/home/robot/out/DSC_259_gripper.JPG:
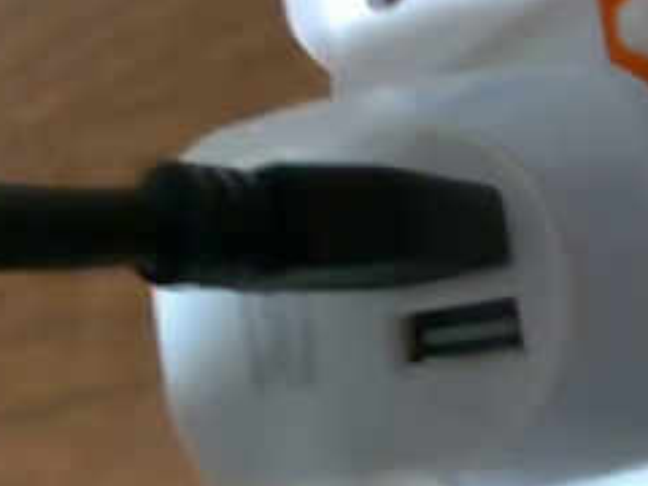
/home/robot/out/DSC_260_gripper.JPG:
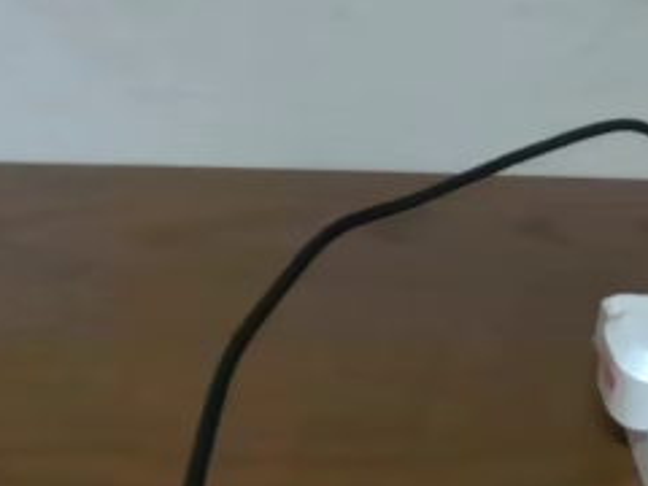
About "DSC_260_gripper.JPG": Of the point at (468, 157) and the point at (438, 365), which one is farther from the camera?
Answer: Comparing the point at (438, 365) with the point at (468, 157), the object at greater depth is the point at (468, 157).
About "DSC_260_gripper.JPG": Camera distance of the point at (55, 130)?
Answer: The distance from the camera to the point at (55, 130) is 25.5 inches.
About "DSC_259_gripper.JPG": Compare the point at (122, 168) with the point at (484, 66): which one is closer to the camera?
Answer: Between the point at (122, 168) and the point at (484, 66), the lens is nearest to the point at (484, 66).
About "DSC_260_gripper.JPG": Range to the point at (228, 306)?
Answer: The point at (228, 306) appears at a camera distance of 19.3 inches.
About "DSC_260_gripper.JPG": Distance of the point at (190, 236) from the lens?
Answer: The distance between the lens and the point at (190, 236) is 22.4 inches.
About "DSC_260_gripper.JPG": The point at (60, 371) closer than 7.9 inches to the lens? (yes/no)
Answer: No
